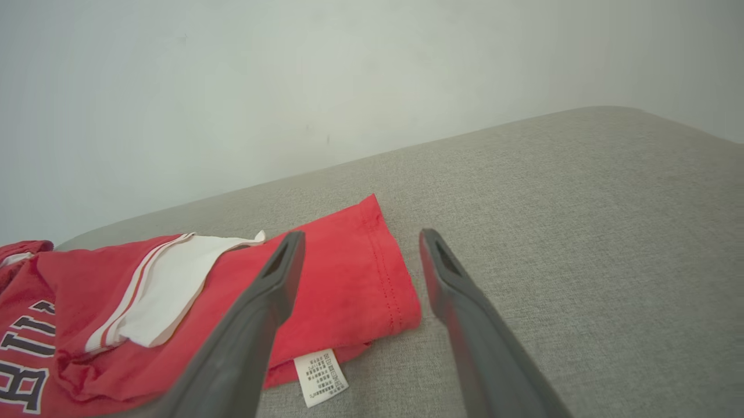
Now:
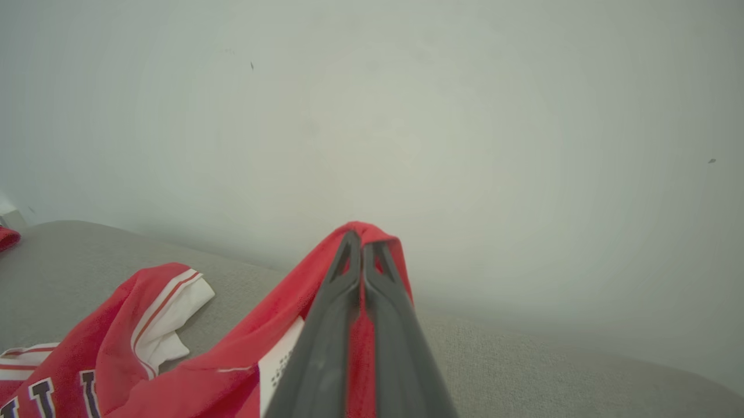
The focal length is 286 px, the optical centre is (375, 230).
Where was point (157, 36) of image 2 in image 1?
[83, 42]
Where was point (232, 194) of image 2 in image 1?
[191, 154]
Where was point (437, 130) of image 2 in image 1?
[321, 25]
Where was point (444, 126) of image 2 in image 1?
[325, 20]
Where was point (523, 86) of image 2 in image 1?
out of view
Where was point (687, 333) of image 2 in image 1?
[553, 108]
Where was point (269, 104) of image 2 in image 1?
[193, 59]
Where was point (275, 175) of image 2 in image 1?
[220, 119]
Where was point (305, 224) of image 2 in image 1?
[259, 152]
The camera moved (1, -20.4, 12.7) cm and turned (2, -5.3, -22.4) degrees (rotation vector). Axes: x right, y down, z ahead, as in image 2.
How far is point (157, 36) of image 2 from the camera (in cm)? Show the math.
Match in image 1: (83, 42)
Lens distortion: too large to triangulate
Depth by eye ~ 41.6 cm
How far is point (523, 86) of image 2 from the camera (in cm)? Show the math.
Match in image 1: out of view, so can't triangulate
Depth by eye ~ 31.3 cm
